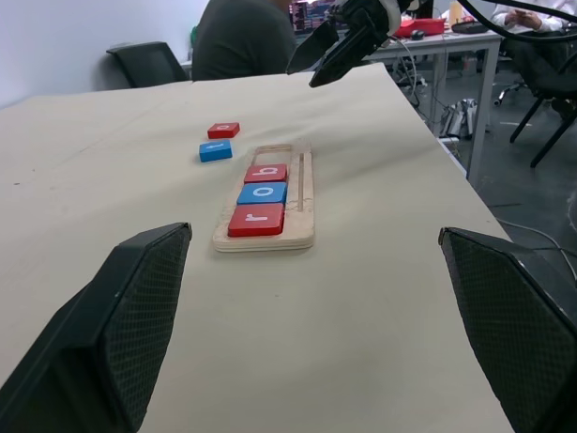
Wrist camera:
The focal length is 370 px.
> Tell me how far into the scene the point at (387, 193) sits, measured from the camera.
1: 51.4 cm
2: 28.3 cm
2
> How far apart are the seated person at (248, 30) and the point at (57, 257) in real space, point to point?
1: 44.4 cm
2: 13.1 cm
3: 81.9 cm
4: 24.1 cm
3
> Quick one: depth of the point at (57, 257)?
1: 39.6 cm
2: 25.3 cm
2
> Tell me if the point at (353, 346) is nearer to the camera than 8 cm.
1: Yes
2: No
2
